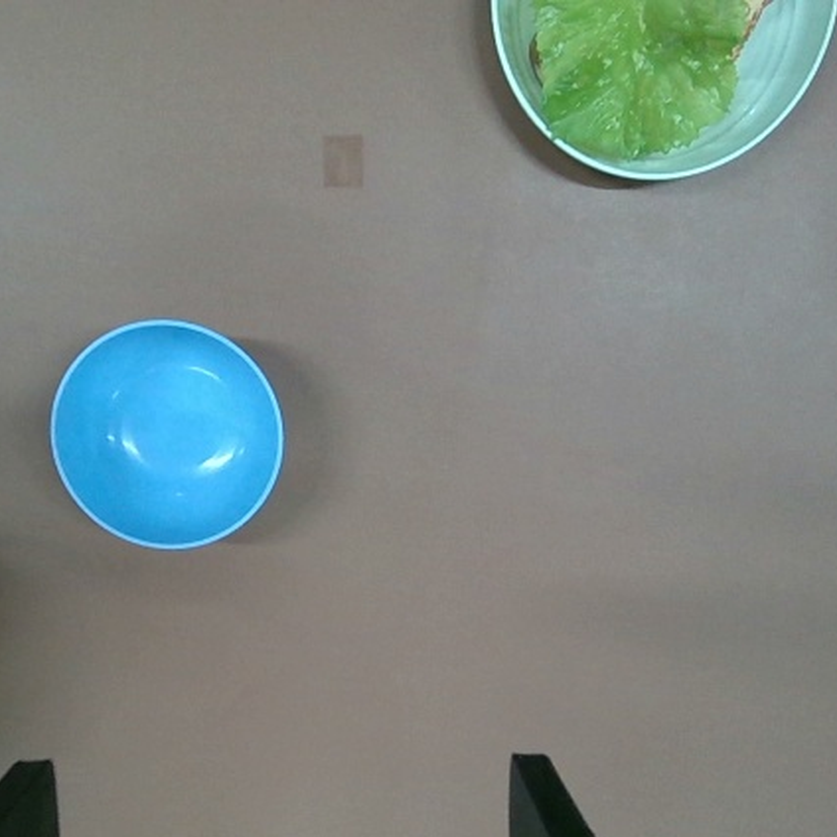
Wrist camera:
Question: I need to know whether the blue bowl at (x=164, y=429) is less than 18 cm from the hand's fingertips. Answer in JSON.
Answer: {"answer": false}

